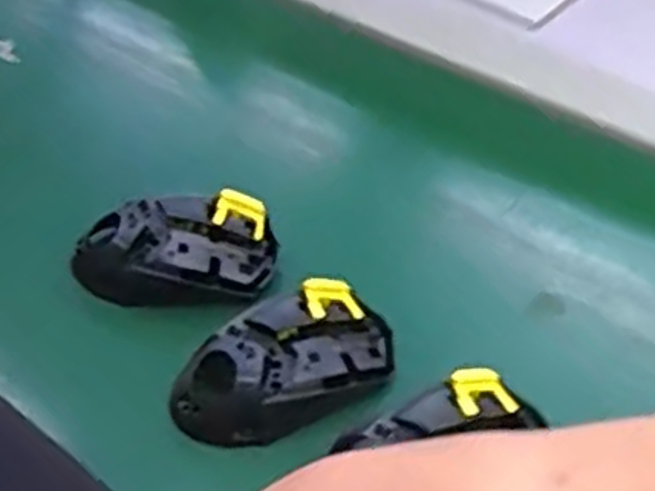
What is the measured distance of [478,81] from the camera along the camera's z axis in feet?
2.244

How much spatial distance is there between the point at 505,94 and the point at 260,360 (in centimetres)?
30.5

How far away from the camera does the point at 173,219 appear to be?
1.819ft

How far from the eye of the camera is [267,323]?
49.6 cm

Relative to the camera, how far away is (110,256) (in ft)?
1.761

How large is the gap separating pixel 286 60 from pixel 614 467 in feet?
2.320

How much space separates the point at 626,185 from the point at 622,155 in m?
0.020

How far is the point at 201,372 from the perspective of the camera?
19.03 inches

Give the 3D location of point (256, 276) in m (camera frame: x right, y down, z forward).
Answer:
(-0.040, 0.018, 0.546)

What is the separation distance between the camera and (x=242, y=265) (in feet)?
1.794

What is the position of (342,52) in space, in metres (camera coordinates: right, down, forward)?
(0.011, -0.161, 0.836)

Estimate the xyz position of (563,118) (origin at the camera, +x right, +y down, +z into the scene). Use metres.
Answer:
(0.153, -0.082, 0.654)

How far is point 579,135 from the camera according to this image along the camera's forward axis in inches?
25.62

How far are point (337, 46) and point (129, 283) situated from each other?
0.378m

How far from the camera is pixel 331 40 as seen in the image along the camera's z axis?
0.844 meters

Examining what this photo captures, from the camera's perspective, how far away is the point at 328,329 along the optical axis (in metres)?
0.495
